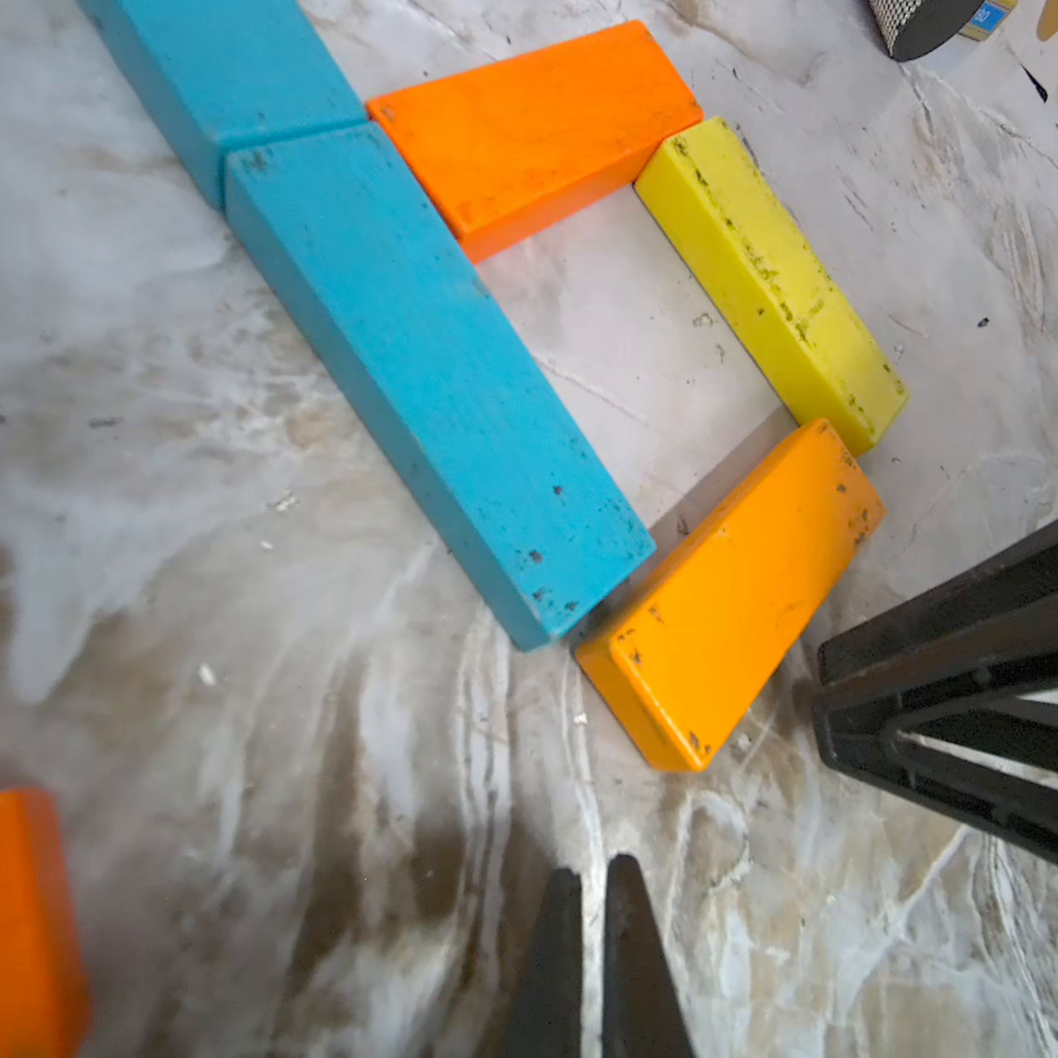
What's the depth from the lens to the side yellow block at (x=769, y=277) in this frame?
15.1 cm.

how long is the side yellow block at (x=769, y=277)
8.8 cm.

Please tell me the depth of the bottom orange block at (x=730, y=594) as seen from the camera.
12.0 cm.

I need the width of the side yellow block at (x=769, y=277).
3.0 cm.

